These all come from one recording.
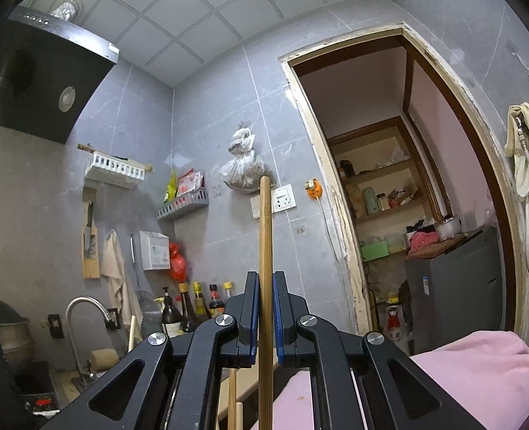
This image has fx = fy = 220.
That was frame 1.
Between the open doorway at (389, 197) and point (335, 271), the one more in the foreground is point (335, 271).
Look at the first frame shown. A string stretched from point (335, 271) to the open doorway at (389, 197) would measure 58 inches.
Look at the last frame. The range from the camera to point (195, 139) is 42 inches.
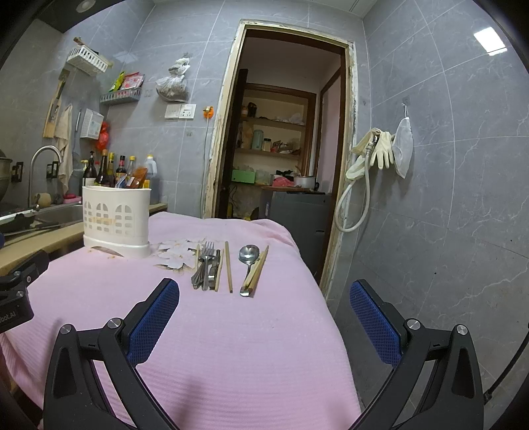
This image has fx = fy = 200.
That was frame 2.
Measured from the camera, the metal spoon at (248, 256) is 15 inches away.
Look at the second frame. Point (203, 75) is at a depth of 35 inches.
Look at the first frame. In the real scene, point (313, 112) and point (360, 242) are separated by 55 inches, point to point.
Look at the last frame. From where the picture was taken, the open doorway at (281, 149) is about 89 inches away.
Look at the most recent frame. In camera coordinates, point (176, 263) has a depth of 13 inches.
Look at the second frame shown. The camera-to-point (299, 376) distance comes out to 6 inches.
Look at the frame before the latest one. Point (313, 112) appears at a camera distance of 32 inches.
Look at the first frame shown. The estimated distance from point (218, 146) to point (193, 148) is 7 inches.
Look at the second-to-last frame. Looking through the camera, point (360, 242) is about 73 inches away.
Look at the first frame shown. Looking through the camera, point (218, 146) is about 38 inches away.
